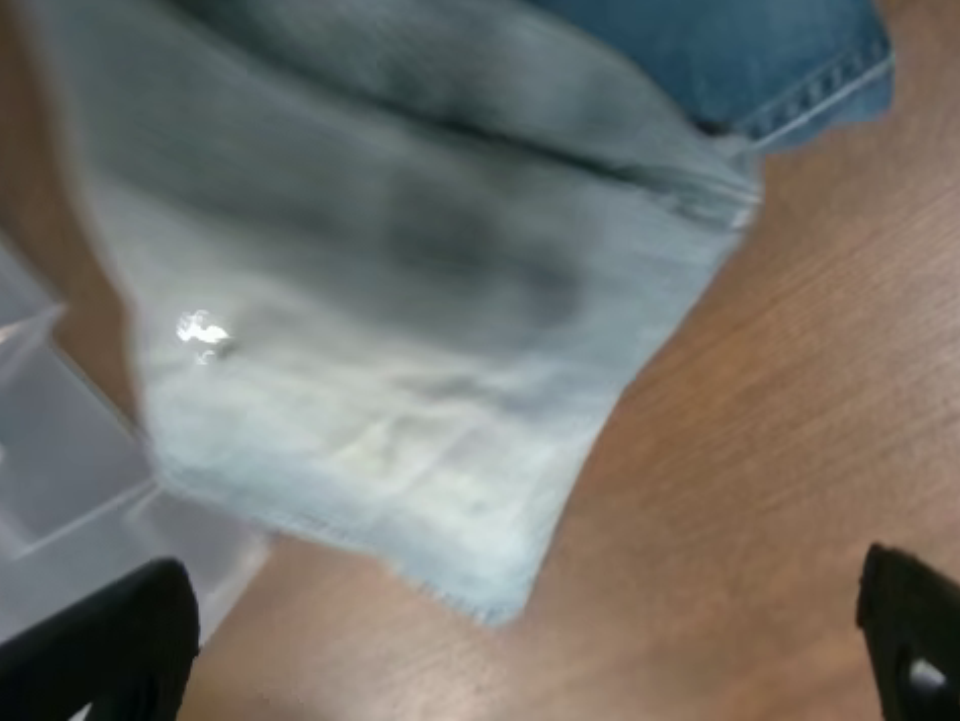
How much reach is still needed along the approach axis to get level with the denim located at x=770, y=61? 16.8 centimeters.
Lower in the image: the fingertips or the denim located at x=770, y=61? The fingertips.
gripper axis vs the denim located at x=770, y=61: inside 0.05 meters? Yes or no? No.
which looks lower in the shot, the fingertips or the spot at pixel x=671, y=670 The spot at pixel x=671, y=670.
